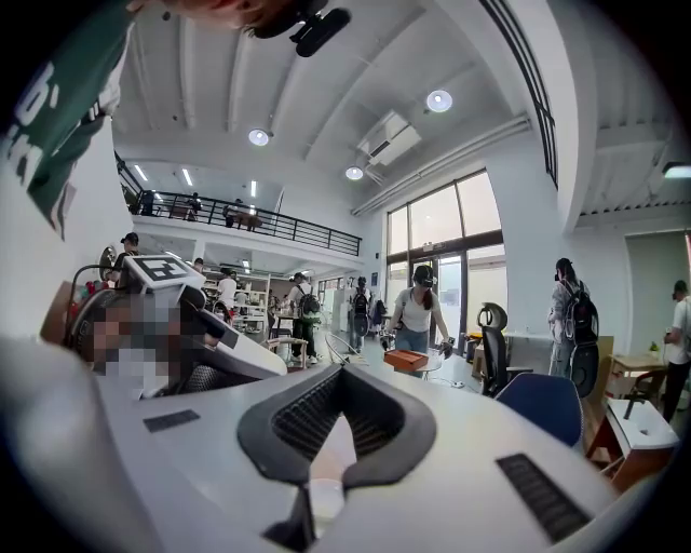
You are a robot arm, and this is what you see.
Prompt: Determine whether pixel (236, 214) is located at a distance greater than 8 meters from the camera.
A. No B. Yes
Response: A

Prompt: is pixel (412, 356) more distant from the lens than pixel (418, 216)
A. No B. Yes
Response: A

Prompt: From where this photo was taken, how far away is pixel (466, 254)?
A. 5.61 meters B. 2.95 meters
Response: B

Prompt: depth from camera for pixel (219, 261)
A. 41.24 meters B. 19.18 meters C. 8.92 meters D. 4.15 meters
Response: D

Prompt: Estimate the camera's range to pixel (395, 161).
A. 9.30 meters B. 3.80 meters C. 14.57 meters D. 5.94 meters
Response: B

Prompt: What's the depth of pixel (311, 149) in this frame?
A. 8.04 meters B. 17.57 meters C. 1.68 meters D. 3.68 meters
Response: D

Prompt: Distance from pixel (395, 161) to pixel (311, 149)?
A. 0.60 meters B. 2.33 meters C. 4.57 meters D. 1.18 meters
Response: B

